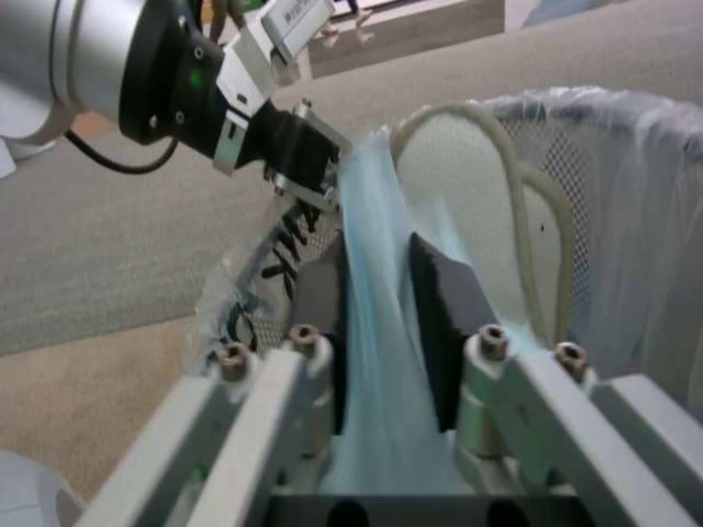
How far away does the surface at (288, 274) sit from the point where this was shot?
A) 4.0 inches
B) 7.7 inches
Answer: B
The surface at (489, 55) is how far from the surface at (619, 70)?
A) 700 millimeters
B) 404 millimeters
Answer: A
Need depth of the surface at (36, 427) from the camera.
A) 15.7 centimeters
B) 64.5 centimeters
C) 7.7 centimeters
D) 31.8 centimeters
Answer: B
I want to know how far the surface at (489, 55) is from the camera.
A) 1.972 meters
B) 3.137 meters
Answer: A
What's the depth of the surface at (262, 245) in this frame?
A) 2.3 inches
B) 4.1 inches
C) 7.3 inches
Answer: C
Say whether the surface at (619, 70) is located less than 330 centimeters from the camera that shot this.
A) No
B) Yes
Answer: B
